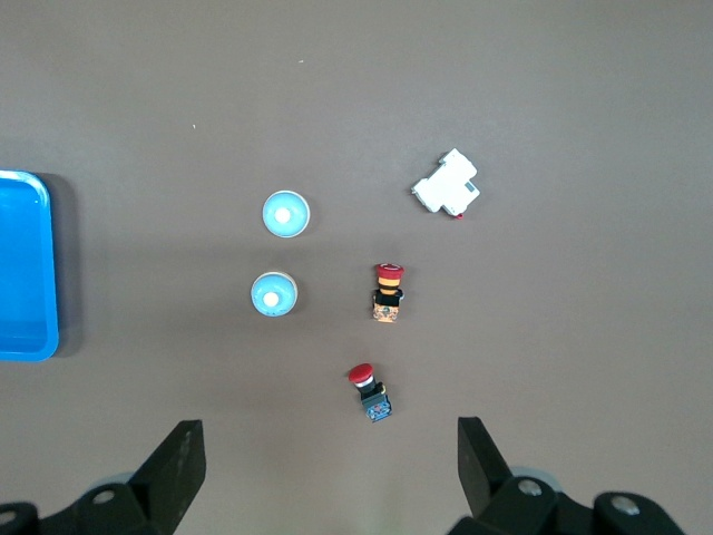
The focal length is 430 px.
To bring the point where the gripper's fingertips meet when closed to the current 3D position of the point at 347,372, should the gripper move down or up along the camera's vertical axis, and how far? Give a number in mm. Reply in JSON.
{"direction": "down", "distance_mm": 93}

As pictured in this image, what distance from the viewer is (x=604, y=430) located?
65.3cm

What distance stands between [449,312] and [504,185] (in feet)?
0.63

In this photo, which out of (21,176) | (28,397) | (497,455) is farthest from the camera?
(28,397)

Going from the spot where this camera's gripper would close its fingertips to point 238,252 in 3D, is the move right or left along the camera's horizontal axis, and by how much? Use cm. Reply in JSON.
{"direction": "left", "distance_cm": 15.8}

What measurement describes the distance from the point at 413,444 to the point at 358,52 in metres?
0.56

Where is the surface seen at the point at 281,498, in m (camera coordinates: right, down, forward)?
(-0.123, 0.361, 0.674)

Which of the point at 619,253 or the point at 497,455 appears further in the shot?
the point at 619,253

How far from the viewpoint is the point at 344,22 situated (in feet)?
1.82

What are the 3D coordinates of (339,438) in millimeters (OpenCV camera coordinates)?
(-30, 258, 656)

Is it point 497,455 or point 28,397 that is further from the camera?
point 28,397

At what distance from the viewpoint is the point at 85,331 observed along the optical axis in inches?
24.63

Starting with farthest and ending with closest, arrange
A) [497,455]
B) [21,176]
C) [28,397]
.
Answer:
[28,397]
[21,176]
[497,455]

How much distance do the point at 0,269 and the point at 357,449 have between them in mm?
579

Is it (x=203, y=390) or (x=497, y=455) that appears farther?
(x=203, y=390)

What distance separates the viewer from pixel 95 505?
10.0 centimetres

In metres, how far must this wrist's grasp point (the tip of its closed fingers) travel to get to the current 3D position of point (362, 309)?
0.46

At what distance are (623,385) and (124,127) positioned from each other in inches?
31.63

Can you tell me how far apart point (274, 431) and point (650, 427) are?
57.3cm

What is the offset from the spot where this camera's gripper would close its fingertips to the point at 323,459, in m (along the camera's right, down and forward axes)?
(-0.044, 0.234, 0.498)

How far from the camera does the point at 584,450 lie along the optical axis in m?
0.66

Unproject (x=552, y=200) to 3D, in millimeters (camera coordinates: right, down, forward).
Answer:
(267, -96, 594)

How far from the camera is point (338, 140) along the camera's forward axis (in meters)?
0.58

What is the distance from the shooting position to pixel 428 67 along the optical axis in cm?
56.5

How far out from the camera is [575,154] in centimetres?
58.3

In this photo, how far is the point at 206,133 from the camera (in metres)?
0.58

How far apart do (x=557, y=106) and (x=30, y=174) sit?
2.297 ft
